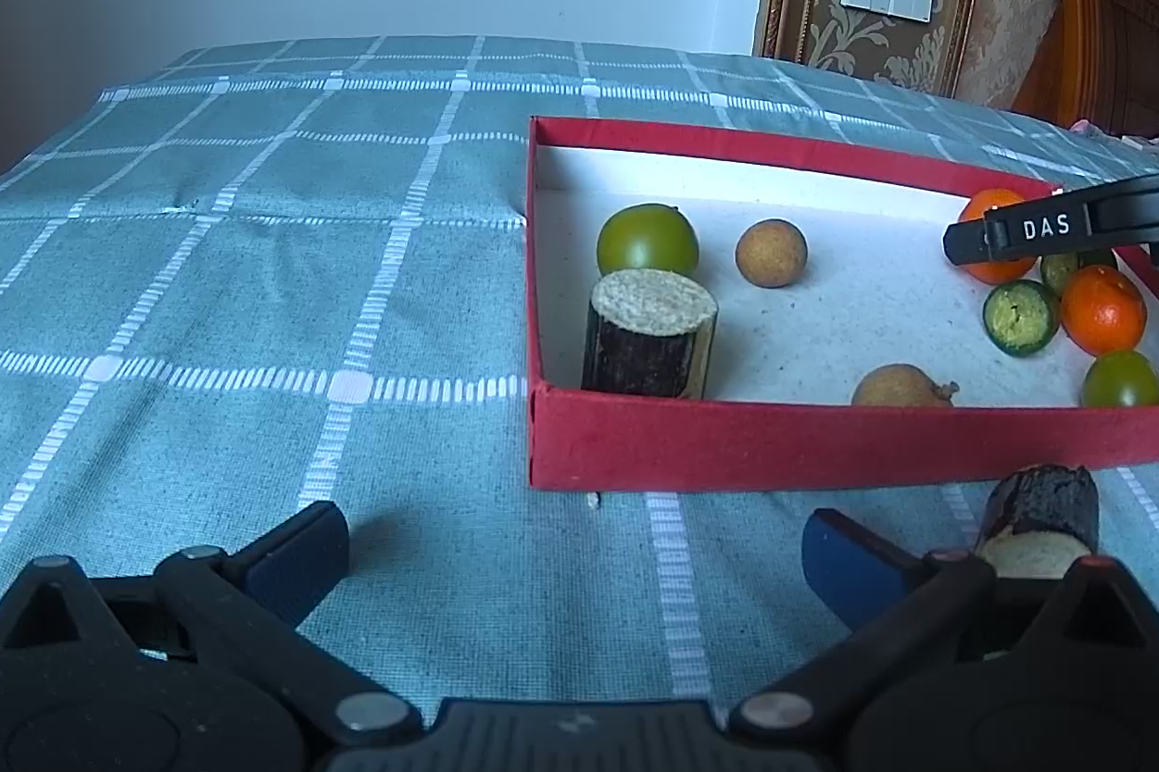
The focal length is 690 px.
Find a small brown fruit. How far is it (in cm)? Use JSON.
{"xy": [773, 250], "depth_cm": 23.8}
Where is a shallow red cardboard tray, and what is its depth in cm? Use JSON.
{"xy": [587, 442], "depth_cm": 15.7}
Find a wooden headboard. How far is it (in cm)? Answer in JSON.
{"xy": [1123, 57], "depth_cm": 92.7}
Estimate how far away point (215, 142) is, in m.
0.347
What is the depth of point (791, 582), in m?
0.153
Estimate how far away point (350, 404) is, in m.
0.190
